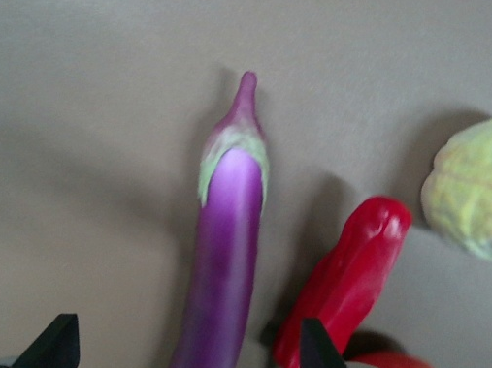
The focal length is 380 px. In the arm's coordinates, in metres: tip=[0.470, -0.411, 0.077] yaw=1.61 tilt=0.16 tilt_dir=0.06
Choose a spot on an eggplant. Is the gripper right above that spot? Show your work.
Eggplant: at (226, 280)
Spot straight below the gripper: (195, 280)
Gap right in the image ≈ 0.017 m
Gap up in the image ≈ 0.002 m
Image right, in the arm's axes = (cos(yaw), sin(yaw)) = (cos(1.61), sin(1.61)) = (-0.039, 0.999)
Image up, in the arm's axes = (-sin(yaw), cos(yaw)) = (-0.999, -0.039)
Move = gap right * image right + gap up * image up = 0.017 * (-0.039, 0.999) + 0.002 * (-0.999, -0.039) = (-0.003, 0.017) m
Goal = tip + move = (0.470, -0.411) + (-0.003, 0.017) = (0.467, -0.394) m
Length of the move = sqrt((-0.003)^2 + 0.017^2) = 0.017 m
Lined up (within 0.02 m)? 0.017 < 0.02, so yes
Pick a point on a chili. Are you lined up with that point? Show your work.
Chili: at (352, 280)
Spot straight below the gripper: (195, 280)
Gap right in the image ≈ 0.086 m
Gap up in the image ≈ 0.004 m
Image right, in the arm's axes = (cos(yaw), sin(yaw)) = (cos(1.61), sin(1.61)) = (-0.039, 0.999)
Image up, in the arm's axes = (-sin(yaw), cos(yaw)) = (-0.999, -0.039)
Move = gap right * image right + gap up * image up = 0.086 * (-0.039, 0.999) + 0.004 * (-0.999, -0.039) = (-0.007, 0.086) m
Goal = tip + move = (0.470, -0.411) + (-0.007, 0.086) = (0.463, -0.325) m
Length of the move = sqrt((-0.007)^2 + 0.086^2) = 0.086 m
Lined up (within 0.02 m)? 0.086 >= 0.02, so no
